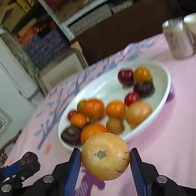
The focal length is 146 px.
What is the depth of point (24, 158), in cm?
20.6
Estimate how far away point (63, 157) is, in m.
0.293
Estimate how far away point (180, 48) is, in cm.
28.4
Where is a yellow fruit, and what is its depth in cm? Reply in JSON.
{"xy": [105, 159], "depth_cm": 10.5}
